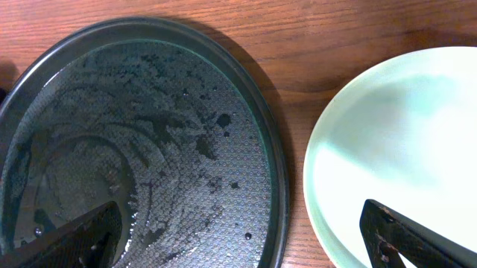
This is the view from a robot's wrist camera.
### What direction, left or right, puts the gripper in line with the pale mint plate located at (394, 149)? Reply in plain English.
Right, that's it.

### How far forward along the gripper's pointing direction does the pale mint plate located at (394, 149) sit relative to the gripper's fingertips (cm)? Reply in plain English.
The pale mint plate located at (394, 149) is 9.4 centimetres ahead.

